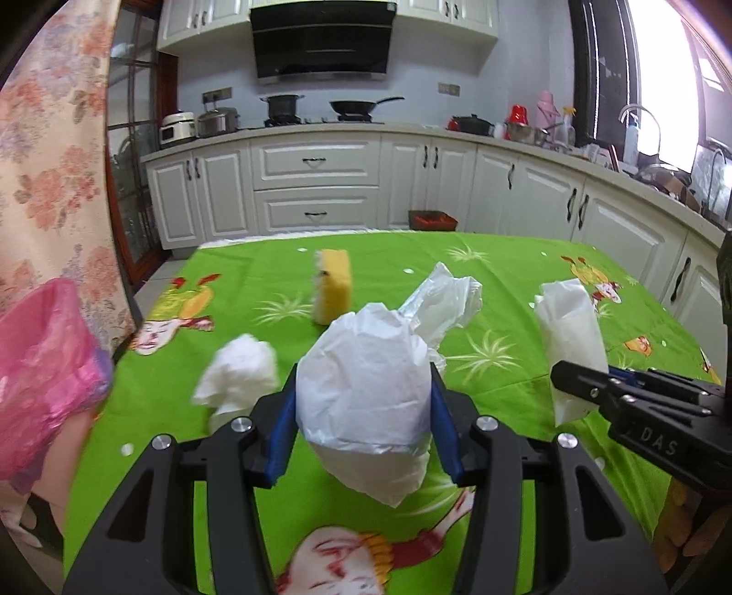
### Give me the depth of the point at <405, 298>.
In camera coordinates, the point at <405, 298> has a depth of 0.29m.

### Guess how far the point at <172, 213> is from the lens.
The point at <172, 213> lies at roughly 1.47m from the camera.

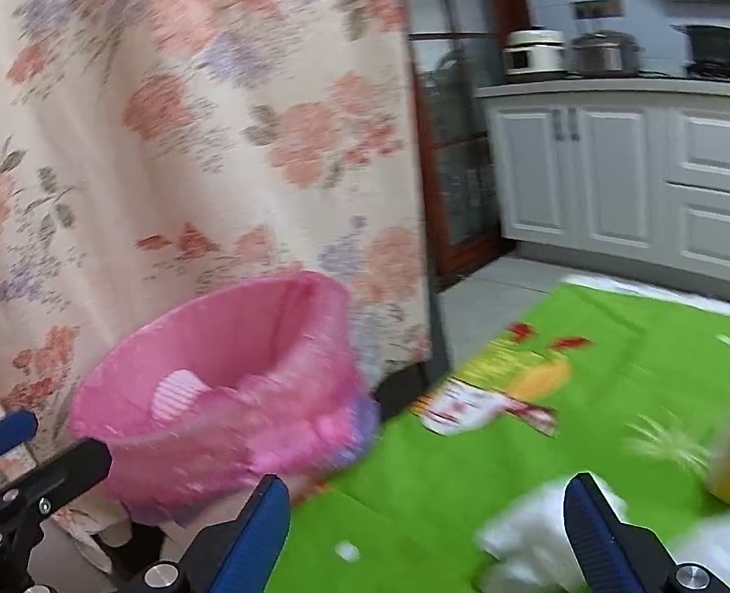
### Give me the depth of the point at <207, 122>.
In camera coordinates, the point at <207, 122> has a depth of 0.46m.

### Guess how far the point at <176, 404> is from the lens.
The point at <176, 404> lies at roughly 0.39m from the camera.

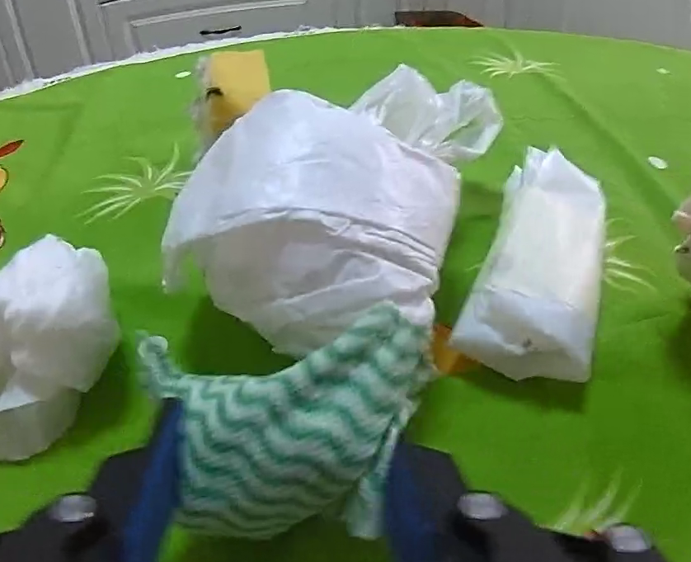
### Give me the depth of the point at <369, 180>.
In camera coordinates, the point at <369, 180> has a depth of 0.13m.

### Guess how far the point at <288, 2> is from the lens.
The point at <288, 2> lies at roughly 1.40m from the camera.

